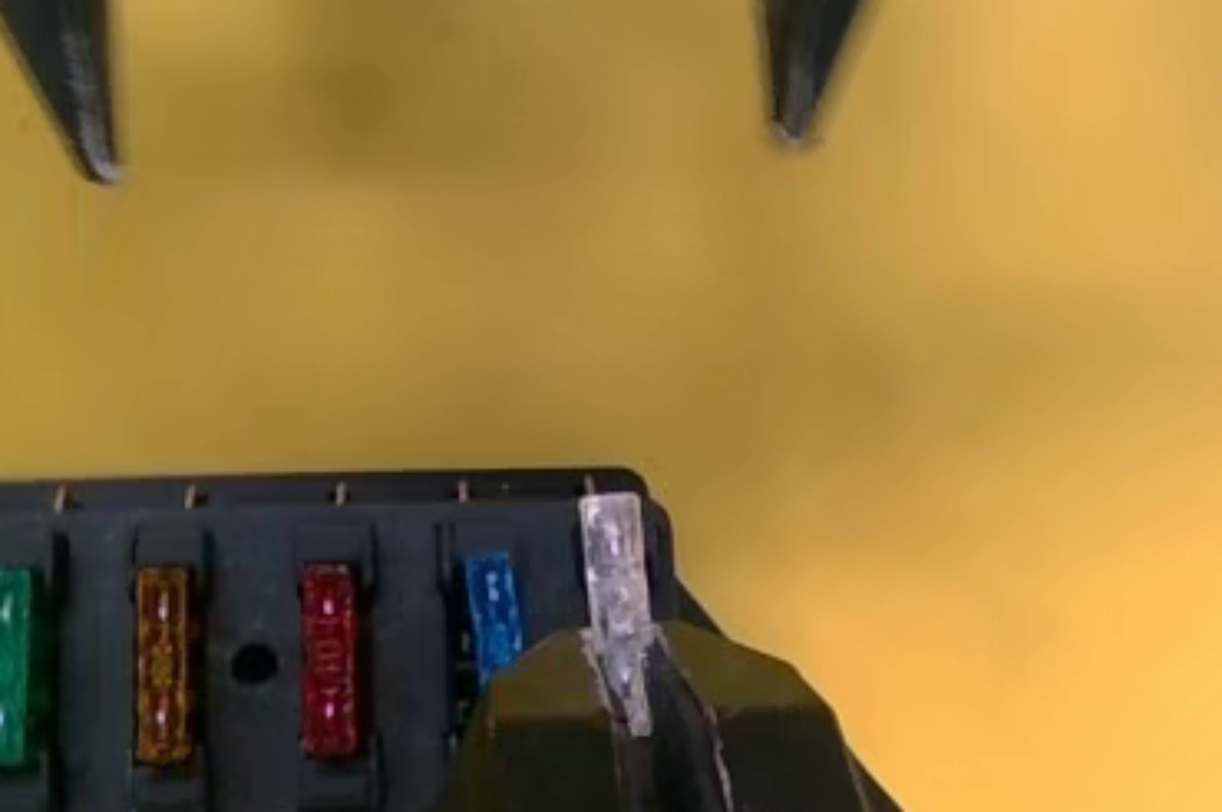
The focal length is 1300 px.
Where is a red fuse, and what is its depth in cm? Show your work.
Location: (328, 585)
Opposite edges: (329, 565), (334, 760)
Apparent span = sqrt((334 - 329)^2 + (760 - 565)^2) = 195 px
Real span ≈ 2.1 cm
Distance from the camera = focal length * real span / apparent span = 1300 * 2.1 / 195 = 14.0 cm
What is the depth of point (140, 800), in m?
0.133
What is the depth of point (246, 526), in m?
0.143
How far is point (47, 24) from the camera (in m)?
0.114
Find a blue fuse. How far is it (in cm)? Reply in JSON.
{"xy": [490, 575], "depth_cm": 14.1}
